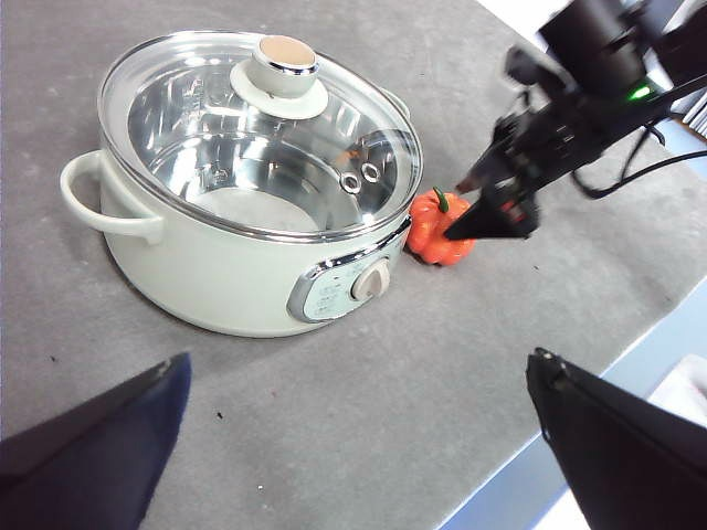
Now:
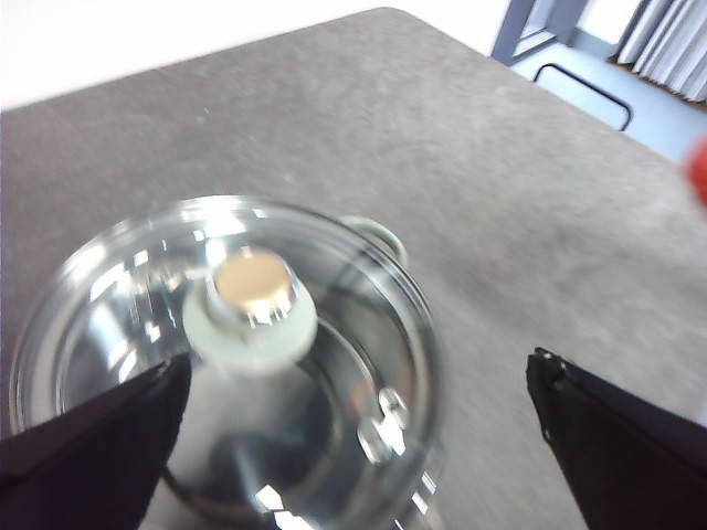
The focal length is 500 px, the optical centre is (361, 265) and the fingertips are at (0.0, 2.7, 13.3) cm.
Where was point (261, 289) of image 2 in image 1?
[292, 61]
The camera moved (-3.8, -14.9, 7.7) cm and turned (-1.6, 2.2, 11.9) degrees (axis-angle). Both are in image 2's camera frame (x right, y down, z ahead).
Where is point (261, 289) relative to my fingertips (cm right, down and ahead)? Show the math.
Same point in image 1: (292, 61)
Lens distortion: small
With the camera's turn undone = (292, 61) rotated by (1.6, -2.2, -11.9) degrees = (229, 64)
Disparity in y = 64 − 289 = -225 px
Pixels from centre = 64 − 265 = -201 px
Depth = (focal length × move down − pixels from centre × move ahead) / disparity = (500 × (-14.9) − (-201) × 7.7) / (-225) = (-7450 − (-1547.7)) / (-225) = -5902.3 / (-225) = 26.2 cm
Right of the camera = (x − centre x) × depth / focal length = (261 − 361) × 26.2 / 500 = -5.2 cm
Down from the camera = (y − centre y) × depth / focal length = (289 − 265) × 26.2 / 500 = 1.3 cm
Offset = (right, down, depth) − fingertips = (-5.2, 1.3, 26.2) − (0.0, 2.7, 13.3) = (-5.2, -1.4, 12.9) cm
Between the fingers? no
